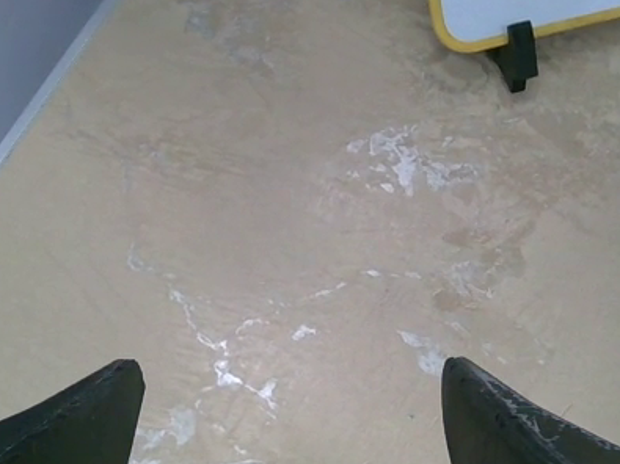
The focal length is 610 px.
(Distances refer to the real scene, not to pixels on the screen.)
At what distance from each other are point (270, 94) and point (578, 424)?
261 mm

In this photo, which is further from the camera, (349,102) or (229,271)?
(349,102)

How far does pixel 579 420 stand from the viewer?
313mm

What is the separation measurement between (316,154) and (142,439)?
0.627 feet

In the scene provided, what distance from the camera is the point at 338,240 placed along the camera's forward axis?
354 millimetres

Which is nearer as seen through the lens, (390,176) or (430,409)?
(430,409)

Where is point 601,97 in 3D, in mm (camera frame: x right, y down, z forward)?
(178, -81, 371)

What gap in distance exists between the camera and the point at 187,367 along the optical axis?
33.7cm

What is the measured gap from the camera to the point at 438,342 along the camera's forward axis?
0.33 metres

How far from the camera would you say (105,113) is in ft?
1.28

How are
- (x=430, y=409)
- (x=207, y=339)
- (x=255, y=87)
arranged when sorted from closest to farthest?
(x=430, y=409) → (x=207, y=339) → (x=255, y=87)

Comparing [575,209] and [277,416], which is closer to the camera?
[277,416]

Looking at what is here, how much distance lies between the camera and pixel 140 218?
367 millimetres

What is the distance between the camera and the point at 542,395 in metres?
0.32

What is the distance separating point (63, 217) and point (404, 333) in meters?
0.21

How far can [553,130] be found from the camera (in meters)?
0.37

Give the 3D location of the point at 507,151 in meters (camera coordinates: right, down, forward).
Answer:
(0.118, -0.048, 0.364)

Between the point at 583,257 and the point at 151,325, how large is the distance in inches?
9.76

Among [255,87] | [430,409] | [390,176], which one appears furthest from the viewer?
[255,87]

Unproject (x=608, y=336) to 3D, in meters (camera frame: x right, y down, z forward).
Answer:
(0.163, 0.057, 0.326)

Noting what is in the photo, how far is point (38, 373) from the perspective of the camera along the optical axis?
0.34 metres

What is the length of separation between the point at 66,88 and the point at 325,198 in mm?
184

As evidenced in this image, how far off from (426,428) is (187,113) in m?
0.24
